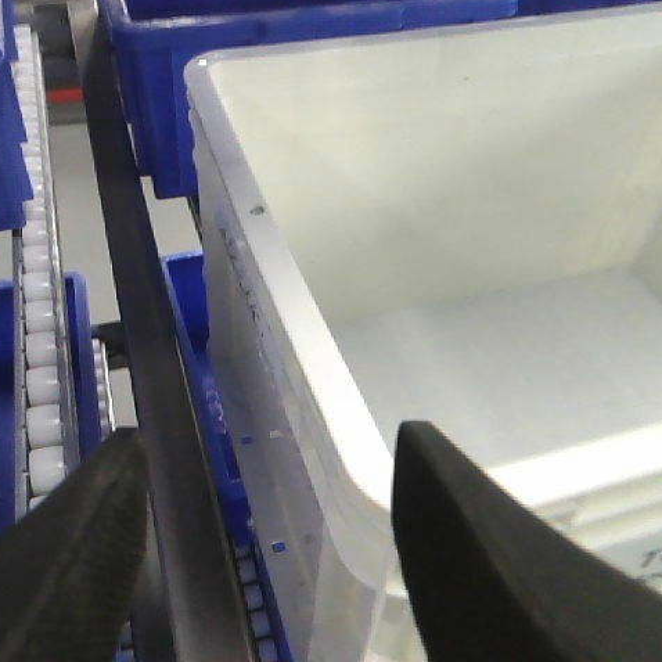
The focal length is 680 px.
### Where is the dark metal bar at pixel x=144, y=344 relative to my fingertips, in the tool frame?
left 8.6 centimeters, down 14.1 centimeters, forward 35.0 centimeters

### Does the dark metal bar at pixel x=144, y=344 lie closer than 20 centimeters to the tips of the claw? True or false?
false

